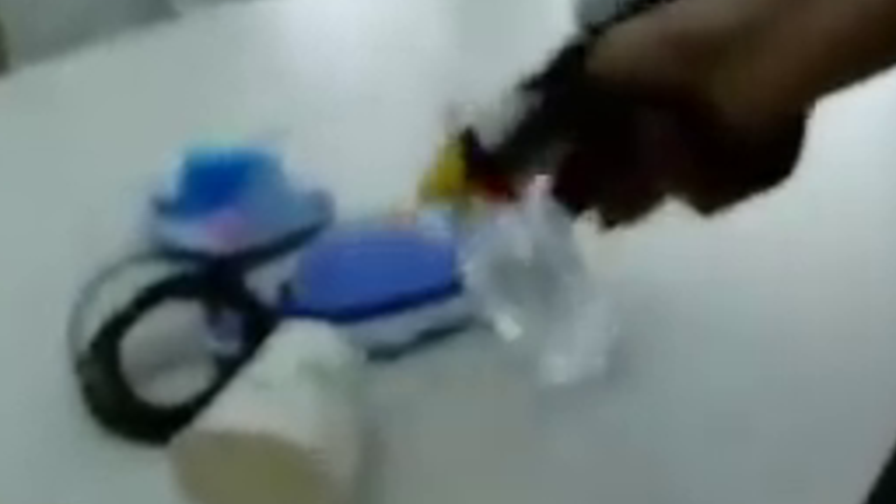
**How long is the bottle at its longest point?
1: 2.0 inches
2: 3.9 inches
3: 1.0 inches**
2: 3.9 inches

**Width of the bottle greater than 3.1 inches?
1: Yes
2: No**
2: No

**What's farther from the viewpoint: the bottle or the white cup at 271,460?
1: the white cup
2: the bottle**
2: the bottle

